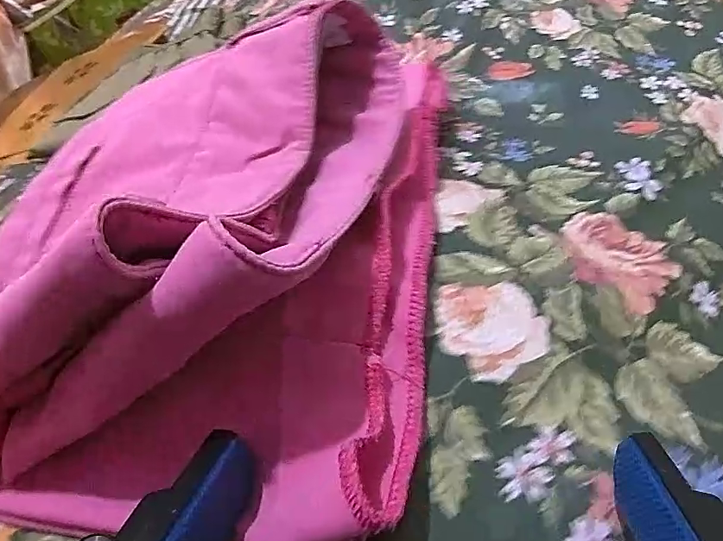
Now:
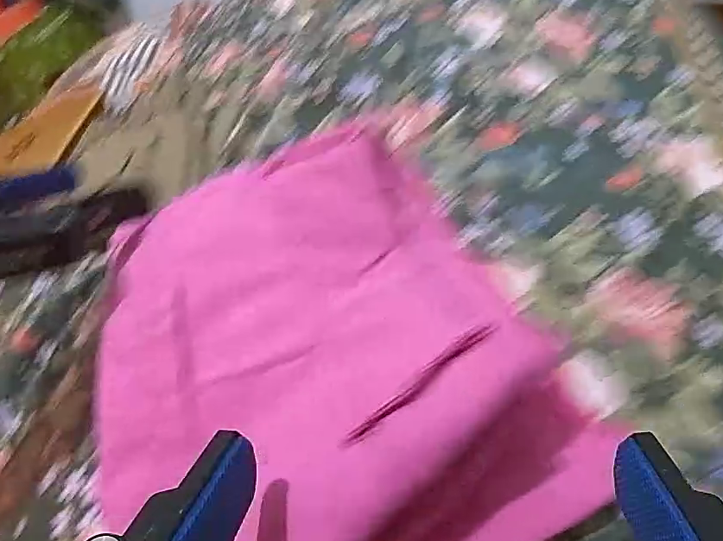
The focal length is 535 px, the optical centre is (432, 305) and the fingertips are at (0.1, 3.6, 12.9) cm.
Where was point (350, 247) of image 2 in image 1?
[255, 130]
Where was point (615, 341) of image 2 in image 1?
[582, 279]
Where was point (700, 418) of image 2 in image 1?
[680, 394]
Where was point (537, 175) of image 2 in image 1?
[544, 110]
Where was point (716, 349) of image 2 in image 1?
[720, 320]
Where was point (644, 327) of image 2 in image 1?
[627, 271]
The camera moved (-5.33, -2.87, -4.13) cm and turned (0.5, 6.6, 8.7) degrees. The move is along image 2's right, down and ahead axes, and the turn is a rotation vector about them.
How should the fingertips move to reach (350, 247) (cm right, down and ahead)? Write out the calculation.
In image 1: (255, 130)
Lens distortion: large, but it has little effect on this depth
With the camera's turn undone = (255, 130) rotated by (-0.5, -6.6, -8.7) degrees = (159, 162)
Parallax in x = 159 - 350 = -191 px
Pixels from centre = 159 - 432 = -273 px
Depth = (focal length * move right - pixels from centre * move ahead) / parallax = (535 * (-5.33) - (-273) * (-4.13)) / (-191) = (-2851.55 - 1127.49) / (-191) = -3979.04 / (-191) = 20.8 cm
Right of the camera = (x - centre x) * depth / focal length = (350 - 432) * 20.8 / 535 = -3.2 cm
Down from the camera = (y - centre y) * depth / focal length = (247 - 305) * 20.8 / 535 = -2.3 cm
From the fingertips = (right, down, depth) - fingertips = (-3.2, -2.3, 20.8) - (0.1, 3.6, 12.9) = (-3.3, -5.9, 7.9) cm
Between the fingers? no
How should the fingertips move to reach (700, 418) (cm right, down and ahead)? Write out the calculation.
In image 1: (680, 394)
Lens distortion: too large to triangulate
Depth ≈ 20.1 cm
Right of the camera ≈ 11.3 cm
Down from the camera ≈ 4.8 cm
From the fingertips = (right, down, depth) - fingertips = (11.3, 4.8, 20.1) - (0.1, 3.6, 12.9) = (11.2, 1.2, 7.2) cm
Between the fingers? no
